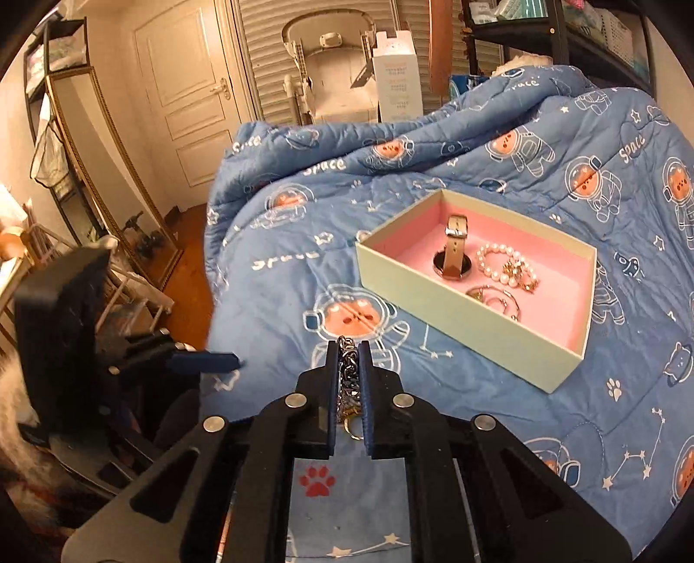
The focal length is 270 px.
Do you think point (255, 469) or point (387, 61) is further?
point (387, 61)

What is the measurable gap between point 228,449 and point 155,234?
2.494 metres

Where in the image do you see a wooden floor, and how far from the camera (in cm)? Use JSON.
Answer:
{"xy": [186, 269], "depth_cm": 141.1}

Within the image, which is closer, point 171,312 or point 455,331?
point 455,331

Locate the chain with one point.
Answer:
(347, 376)

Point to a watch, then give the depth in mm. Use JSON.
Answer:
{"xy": [453, 251], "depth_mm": 221}

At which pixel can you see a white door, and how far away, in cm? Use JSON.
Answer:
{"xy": [186, 95], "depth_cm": 149.3}

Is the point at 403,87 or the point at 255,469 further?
the point at 403,87

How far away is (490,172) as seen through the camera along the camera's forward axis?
1.175ft

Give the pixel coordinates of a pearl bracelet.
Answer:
[498,264]

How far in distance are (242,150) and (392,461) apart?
49.9 centimetres

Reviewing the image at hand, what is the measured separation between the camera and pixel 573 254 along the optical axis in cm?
20.0

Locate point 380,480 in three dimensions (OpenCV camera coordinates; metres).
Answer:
(0.020, 0.121, 0.126)

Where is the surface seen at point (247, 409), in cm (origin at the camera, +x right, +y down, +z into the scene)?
(-7.2, 9.4, 16.8)

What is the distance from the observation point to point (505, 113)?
32.9 centimetres

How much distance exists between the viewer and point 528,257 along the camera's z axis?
9.73 inches

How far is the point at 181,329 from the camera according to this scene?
1.052 meters

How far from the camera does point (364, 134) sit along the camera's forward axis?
41.9cm

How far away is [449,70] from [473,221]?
0.900 m

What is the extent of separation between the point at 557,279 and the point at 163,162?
2.707 metres

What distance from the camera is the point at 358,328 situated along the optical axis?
214 mm

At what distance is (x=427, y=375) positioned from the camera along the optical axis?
175 millimetres
